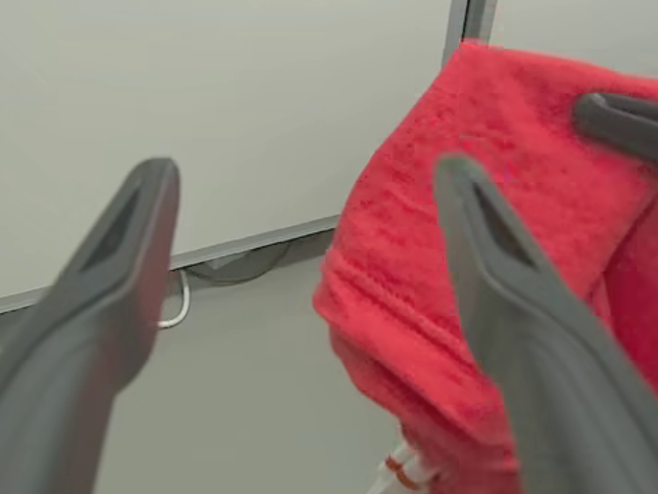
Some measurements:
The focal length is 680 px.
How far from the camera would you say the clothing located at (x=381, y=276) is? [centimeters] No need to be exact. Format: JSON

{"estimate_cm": 16}

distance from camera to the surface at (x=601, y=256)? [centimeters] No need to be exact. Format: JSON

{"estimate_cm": 16}

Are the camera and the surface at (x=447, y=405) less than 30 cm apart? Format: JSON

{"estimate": true}

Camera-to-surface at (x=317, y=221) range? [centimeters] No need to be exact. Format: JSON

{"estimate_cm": 91}

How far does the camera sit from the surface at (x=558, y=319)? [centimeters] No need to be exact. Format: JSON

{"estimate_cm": 7}

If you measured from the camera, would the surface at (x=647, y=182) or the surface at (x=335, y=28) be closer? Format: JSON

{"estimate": "surface at (x=647, y=182)"}

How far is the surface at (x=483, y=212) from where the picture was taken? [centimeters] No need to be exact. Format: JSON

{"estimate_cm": 9}

